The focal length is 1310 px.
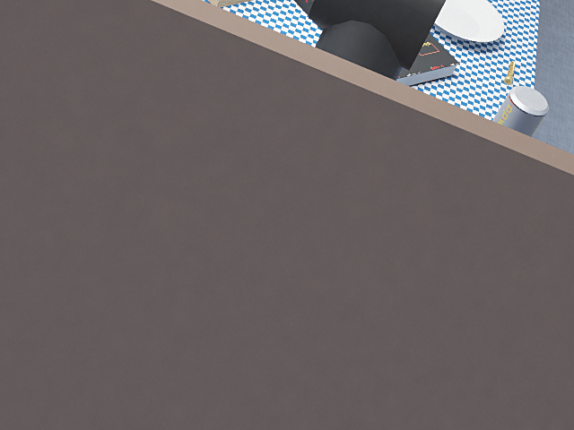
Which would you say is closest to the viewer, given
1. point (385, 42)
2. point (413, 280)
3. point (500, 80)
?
point (413, 280)

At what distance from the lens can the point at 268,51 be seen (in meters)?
0.757

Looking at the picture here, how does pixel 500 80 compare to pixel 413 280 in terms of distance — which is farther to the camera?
pixel 500 80

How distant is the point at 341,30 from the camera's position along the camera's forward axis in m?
1.277

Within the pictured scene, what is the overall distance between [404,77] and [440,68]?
6.8 centimetres

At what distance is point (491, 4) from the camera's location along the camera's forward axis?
197.8cm

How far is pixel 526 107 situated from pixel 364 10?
0.411 metres

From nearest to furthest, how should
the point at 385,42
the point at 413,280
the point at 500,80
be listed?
the point at 413,280
the point at 385,42
the point at 500,80

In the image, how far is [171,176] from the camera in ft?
2.721

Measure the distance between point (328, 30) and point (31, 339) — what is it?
1.622 feet

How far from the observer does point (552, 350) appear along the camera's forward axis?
86.6 cm

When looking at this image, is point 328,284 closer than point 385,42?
Yes

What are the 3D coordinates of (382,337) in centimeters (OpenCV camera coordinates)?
(6.4, 8.3, 88.6)

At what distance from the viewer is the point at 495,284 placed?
83.8 centimetres

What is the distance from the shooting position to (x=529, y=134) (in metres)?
1.631

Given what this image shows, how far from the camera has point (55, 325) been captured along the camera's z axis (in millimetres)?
937

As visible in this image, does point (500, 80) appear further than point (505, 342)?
Yes

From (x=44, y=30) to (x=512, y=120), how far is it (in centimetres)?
94.0

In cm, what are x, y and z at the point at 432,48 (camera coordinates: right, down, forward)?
(20.3, -23.2, 183.1)

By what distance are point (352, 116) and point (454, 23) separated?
1203 mm

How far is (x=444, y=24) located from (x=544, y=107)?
1.166 ft

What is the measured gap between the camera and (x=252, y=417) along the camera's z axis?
96.2 cm

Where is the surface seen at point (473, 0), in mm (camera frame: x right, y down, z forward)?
(282, -324, 1981)
